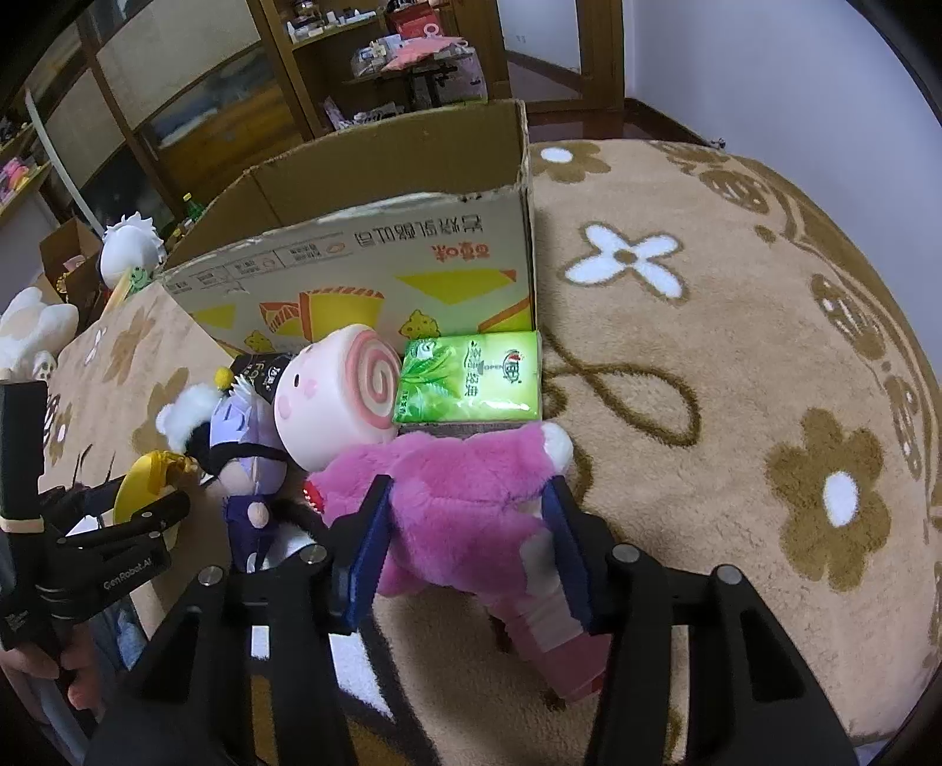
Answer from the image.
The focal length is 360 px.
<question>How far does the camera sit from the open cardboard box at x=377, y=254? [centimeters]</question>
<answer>15.3 cm.</answer>
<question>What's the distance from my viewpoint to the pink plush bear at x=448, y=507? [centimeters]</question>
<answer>10.5 cm.</answer>
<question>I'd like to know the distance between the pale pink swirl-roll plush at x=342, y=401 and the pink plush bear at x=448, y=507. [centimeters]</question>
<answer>8.2 cm.</answer>
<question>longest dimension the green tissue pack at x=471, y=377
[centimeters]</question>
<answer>7.2 cm.</answer>
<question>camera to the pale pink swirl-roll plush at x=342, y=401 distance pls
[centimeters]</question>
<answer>16.0 cm.</answer>
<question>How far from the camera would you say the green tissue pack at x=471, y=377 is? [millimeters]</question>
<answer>180 mm.</answer>
